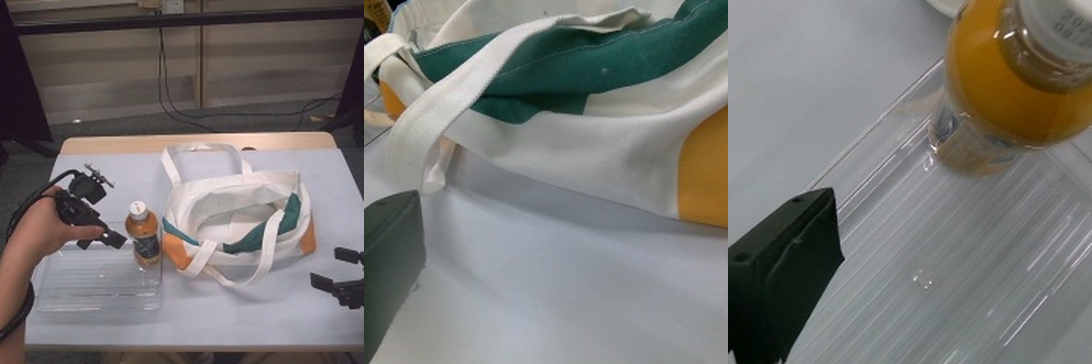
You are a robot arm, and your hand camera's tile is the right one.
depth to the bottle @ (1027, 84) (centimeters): 8.9
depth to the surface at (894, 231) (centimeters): 22.5
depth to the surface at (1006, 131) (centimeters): 10.2
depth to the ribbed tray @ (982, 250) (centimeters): 22.3
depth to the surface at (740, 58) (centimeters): 23.7
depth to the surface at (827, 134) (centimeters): 23.2
